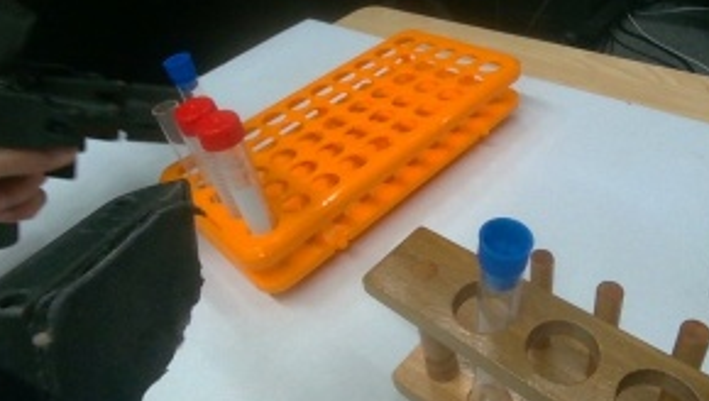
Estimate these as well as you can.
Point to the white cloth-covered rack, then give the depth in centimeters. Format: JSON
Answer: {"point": null, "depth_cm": null}
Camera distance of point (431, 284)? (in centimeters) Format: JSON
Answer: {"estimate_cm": 19.5}
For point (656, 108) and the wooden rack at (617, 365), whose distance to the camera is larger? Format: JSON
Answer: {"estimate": "point (656, 108)"}
